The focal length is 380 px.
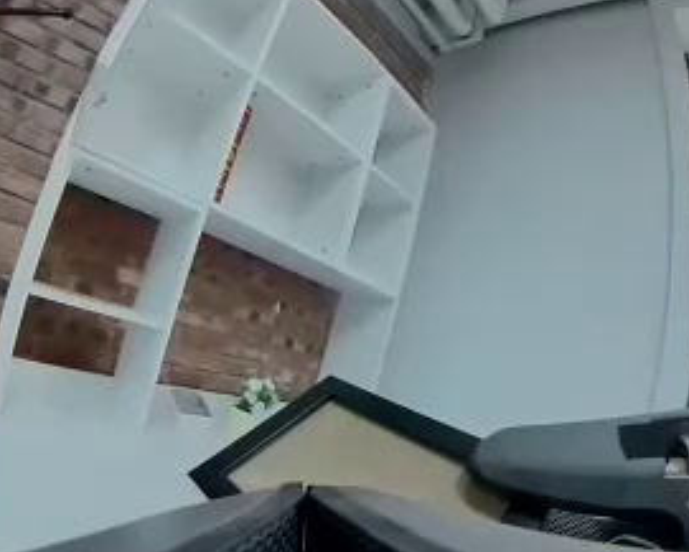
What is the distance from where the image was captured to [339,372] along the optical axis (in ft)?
4.369

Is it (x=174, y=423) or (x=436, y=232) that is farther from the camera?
(x=436, y=232)

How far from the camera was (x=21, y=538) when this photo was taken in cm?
28.4

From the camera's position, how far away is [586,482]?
0.121m

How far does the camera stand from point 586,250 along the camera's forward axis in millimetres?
1253

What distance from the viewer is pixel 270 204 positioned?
3.869ft

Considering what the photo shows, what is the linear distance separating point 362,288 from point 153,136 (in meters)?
0.768

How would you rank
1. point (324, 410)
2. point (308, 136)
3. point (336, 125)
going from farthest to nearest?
point (336, 125), point (308, 136), point (324, 410)

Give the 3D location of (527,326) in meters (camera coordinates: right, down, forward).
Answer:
(0.646, 0.171, 1.298)

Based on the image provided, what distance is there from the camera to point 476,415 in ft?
4.266

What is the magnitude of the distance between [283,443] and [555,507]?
140 millimetres

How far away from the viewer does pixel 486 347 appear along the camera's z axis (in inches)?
53.83

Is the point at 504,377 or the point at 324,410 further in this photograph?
the point at 504,377

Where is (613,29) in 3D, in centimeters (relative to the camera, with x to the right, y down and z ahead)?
(120.4, -109.4, 139.7)

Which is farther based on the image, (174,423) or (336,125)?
(336,125)

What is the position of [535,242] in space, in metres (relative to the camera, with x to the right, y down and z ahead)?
(0.707, -0.128, 1.377)

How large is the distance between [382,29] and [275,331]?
147.6cm

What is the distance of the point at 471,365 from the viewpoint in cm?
137.6

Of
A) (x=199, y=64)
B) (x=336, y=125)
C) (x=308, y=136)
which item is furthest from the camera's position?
(x=336, y=125)

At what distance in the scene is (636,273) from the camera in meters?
1.124

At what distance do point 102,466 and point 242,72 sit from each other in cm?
86.7

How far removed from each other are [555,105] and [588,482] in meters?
1.774

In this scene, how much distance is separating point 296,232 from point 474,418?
2.952 ft
